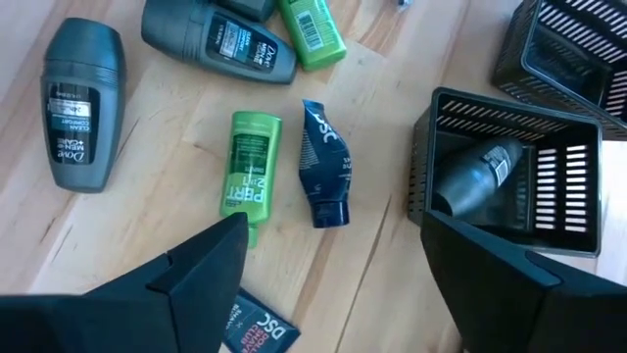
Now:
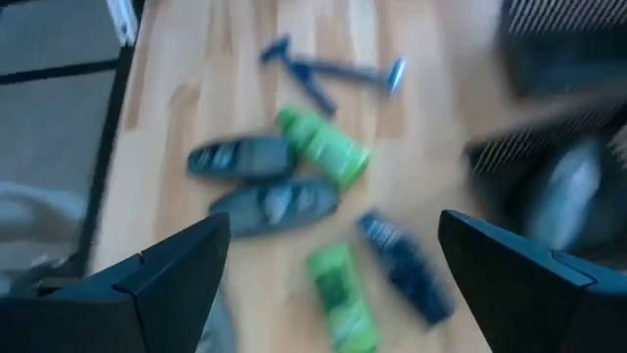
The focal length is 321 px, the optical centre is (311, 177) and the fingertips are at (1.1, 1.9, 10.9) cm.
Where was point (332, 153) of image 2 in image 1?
[312, 25]
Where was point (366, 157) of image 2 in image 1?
[344, 50]
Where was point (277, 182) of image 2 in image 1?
[241, 19]
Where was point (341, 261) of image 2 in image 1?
[267, 132]
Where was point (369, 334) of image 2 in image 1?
[263, 208]
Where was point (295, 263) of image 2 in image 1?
[219, 114]
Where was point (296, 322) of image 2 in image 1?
[193, 170]
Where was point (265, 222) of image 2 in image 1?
[210, 49]
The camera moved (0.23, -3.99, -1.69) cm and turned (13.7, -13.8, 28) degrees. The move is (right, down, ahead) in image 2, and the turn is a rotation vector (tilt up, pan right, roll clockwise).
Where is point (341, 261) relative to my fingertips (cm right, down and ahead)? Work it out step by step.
In image 1: (267, 132)
Lens distortion: small
Corrected for the turn = (267, 132) rotated by (-13.7, 13.8, -28) degrees = (345, 214)
Disparity in y = 214 - 261 = -47 px
Pixels from centre = 214 - 177 = 37 px
Depth = (focal length * move down - pixels from centre * move ahead) / disparity = (321 * (-3.99) - 37 * (-1.69)) / (-47) = (-1280.79 - (-62.53)) / (-47) = -1218.26 / (-47) = 25.9 cm
Right of the camera = (x - centre x) * depth / focal length = (341 - 311) * 25.9 / 321 = 2.4 cm
Down from the camera = (y - centre y) * depth / focal length = (261 - 177) * 25.9 / 321 = 6.8 cm
From the fingertips = (right, down, depth) - fingertips = (2.4, 6.8, 25.9) - (1.1, 1.9, 10.9) = (1.3, 4.9, 15.0) cm
Between the fingers? no
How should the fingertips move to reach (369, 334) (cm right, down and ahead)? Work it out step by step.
In image 1: (263, 208)
Lens distortion: small
Corrected for the turn = (263, 208) rotated by (-13.7, 13.8, -28) degrees = (378, 287)
Disparity in y = 287 - 334 = -47 px
Pixels from centre = 287 - 177 = 110 px
Depth = (focal length * move down - pixels from centre * move ahead) / disparity = (321 * (-3.99) - 110 * (-1.69)) / (-47) = (-1280.79 - (-185.9)) / (-47) = -1094.89 / (-47) = 23.3 cm
Right of the camera ~ 4.2 cm
Down from the camera ~ 11.5 cm
From the fingertips = (right, down, depth) - fingertips = (4.2, 11.5, 23.3) - (1.1, 1.9, 10.9) = (3.1, 9.6, 12.4) cm
Between the fingers? no
